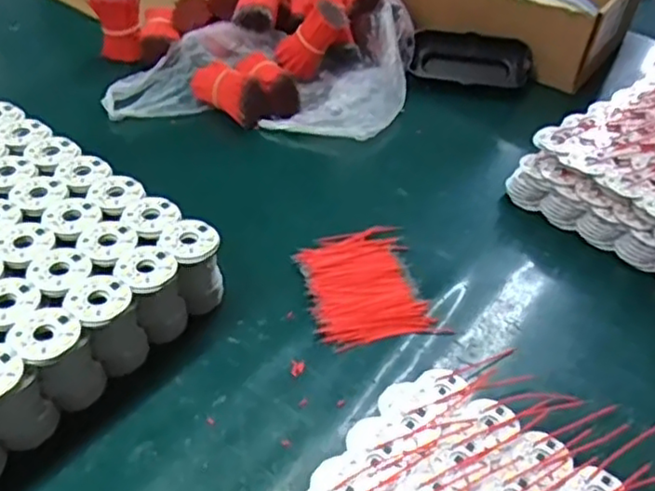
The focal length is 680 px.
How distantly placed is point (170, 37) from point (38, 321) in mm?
370

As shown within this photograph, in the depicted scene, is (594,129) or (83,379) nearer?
(83,379)

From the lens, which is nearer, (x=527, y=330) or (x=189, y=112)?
(x=527, y=330)

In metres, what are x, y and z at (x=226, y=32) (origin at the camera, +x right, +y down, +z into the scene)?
(-0.093, -0.196, 0.621)

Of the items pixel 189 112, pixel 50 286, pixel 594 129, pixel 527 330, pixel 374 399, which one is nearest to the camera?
pixel 50 286

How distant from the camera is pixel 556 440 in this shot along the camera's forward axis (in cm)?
36.0

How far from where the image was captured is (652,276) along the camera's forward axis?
46.9cm

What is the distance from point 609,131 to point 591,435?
24.8 centimetres

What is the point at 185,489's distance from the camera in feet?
1.090

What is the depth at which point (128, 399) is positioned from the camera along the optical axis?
374mm

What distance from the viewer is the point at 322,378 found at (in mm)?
390

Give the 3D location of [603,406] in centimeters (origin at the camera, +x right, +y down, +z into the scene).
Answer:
(15.5, 9.1, 38.1)

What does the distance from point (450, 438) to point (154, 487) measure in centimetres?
15.3

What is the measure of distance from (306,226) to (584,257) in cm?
20.3

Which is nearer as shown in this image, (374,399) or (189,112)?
(374,399)

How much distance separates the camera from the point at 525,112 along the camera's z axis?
2.009ft

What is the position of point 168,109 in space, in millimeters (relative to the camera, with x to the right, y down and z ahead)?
(-136, -117, 579)

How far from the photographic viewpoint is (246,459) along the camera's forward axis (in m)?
0.348

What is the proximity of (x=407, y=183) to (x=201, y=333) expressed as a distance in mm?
212

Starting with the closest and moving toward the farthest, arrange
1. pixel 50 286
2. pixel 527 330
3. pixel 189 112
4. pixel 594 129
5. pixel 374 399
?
pixel 50 286 < pixel 374 399 < pixel 527 330 < pixel 594 129 < pixel 189 112

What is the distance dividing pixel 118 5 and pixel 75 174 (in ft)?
0.833

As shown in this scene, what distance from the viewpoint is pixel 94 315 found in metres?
0.330

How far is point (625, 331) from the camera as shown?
437 mm
